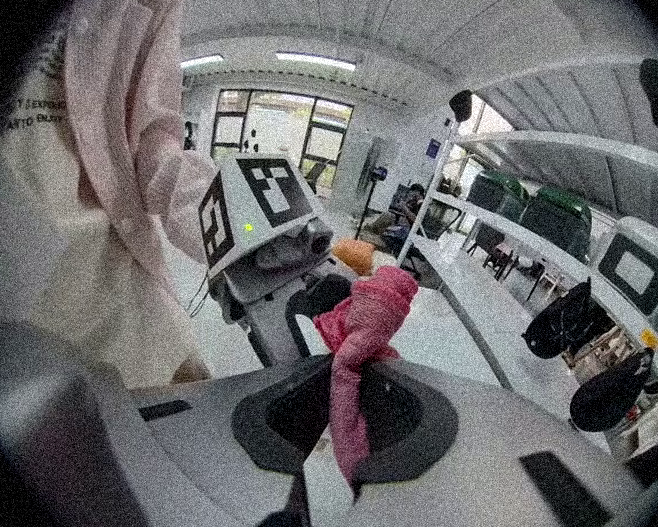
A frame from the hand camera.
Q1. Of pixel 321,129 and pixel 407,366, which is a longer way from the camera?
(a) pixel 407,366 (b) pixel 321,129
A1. (b)

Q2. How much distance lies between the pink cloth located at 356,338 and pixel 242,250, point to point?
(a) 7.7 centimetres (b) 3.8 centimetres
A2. (a)

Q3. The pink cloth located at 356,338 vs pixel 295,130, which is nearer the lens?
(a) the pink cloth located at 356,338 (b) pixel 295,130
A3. (a)

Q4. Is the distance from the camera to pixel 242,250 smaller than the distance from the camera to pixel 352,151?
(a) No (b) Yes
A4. (b)

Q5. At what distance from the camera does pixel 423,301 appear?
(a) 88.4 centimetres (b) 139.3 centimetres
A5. (b)

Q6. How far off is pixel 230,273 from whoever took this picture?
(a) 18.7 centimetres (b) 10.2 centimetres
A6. (b)

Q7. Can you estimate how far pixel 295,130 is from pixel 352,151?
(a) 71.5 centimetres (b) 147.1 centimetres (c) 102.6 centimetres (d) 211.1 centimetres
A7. (b)

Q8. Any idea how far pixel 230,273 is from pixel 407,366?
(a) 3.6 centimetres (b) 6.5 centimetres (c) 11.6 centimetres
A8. (c)

